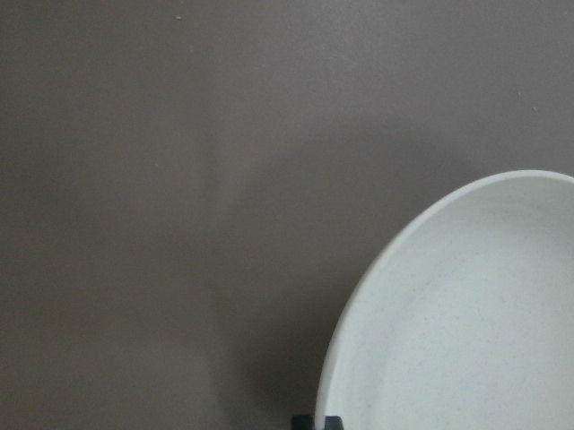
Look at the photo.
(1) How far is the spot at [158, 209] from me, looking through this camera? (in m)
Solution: about 0.195 meters
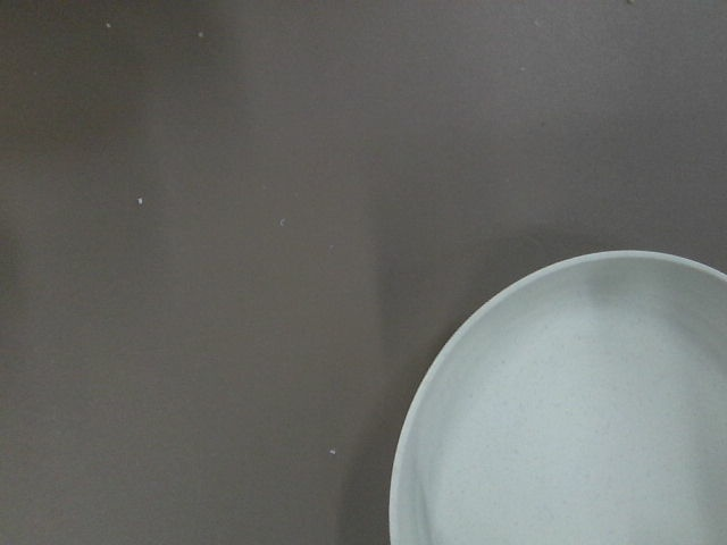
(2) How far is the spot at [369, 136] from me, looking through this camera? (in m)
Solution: about 0.237 meters
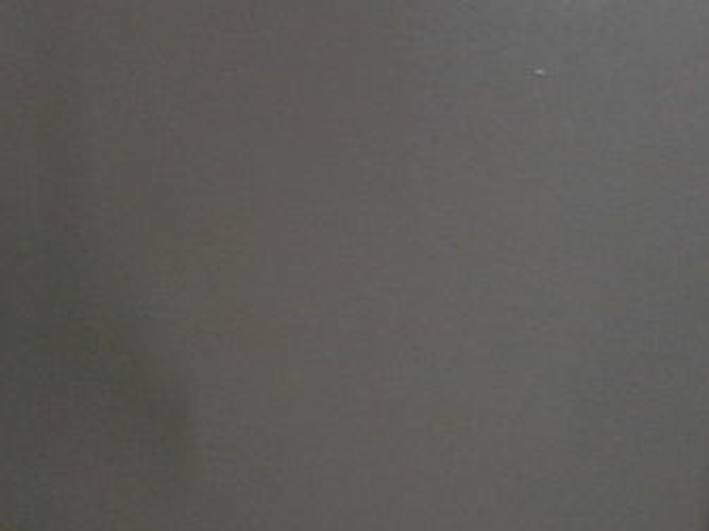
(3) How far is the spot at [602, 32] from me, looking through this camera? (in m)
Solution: about 0.301 meters
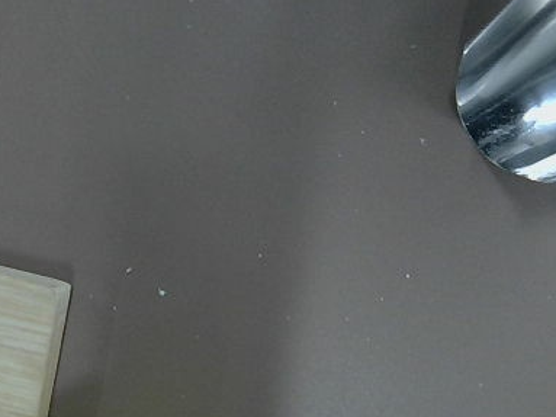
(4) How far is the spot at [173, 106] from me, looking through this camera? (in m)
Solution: about 0.324 meters
